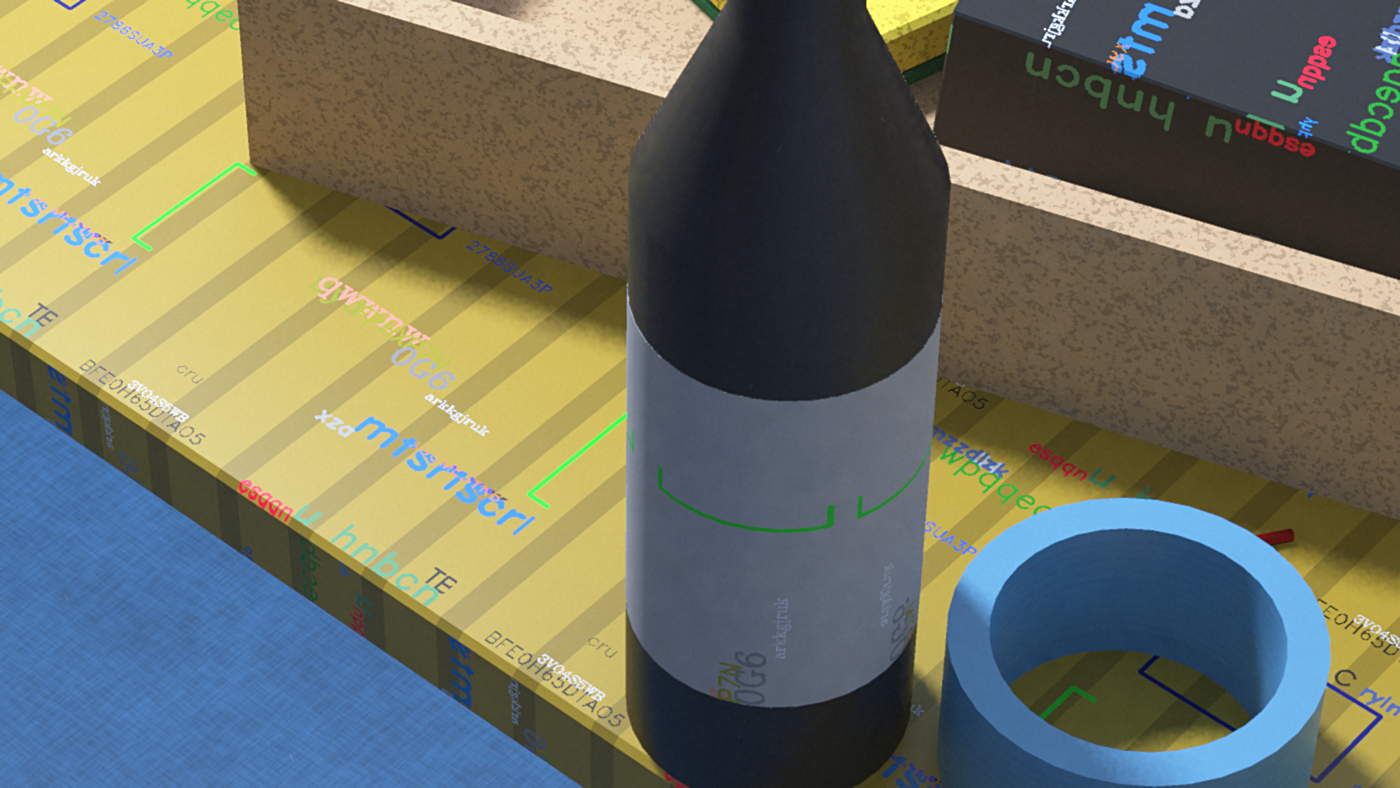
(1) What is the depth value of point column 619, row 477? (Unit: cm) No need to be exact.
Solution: The estimated depth of point column 619, row 477 from the camera is 121 cm.
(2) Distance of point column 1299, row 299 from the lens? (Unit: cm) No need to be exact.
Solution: The estimated depth of point column 1299, row 299 from the camera is 116 cm.
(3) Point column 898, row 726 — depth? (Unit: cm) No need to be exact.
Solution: Point column 898, row 726 has a depth from the camera of 114 cm.
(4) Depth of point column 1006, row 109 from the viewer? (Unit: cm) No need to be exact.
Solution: The camera sees point column 1006, row 109 at a depth of 126 cm.
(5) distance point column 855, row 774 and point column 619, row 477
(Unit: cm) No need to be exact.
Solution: Going straight from point column 855, row 774 to point column 619, row 477 covers 13 cm.
